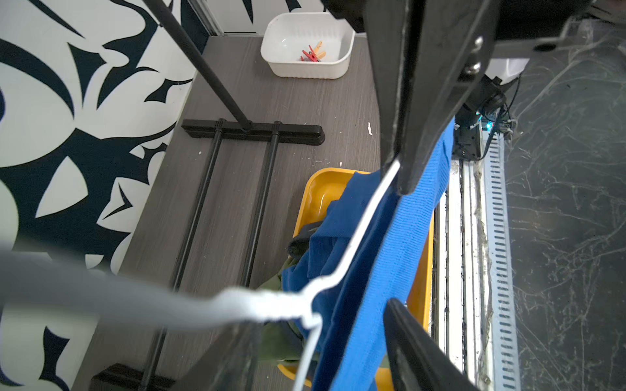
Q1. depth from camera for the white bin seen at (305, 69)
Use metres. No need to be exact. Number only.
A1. 0.58

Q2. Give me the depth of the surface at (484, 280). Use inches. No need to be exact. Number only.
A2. 16

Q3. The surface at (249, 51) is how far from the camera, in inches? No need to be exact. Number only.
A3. 27

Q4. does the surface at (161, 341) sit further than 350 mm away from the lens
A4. Yes

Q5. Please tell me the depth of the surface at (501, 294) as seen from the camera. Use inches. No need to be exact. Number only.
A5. 16

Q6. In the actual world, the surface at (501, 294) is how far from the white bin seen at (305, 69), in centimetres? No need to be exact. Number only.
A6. 63

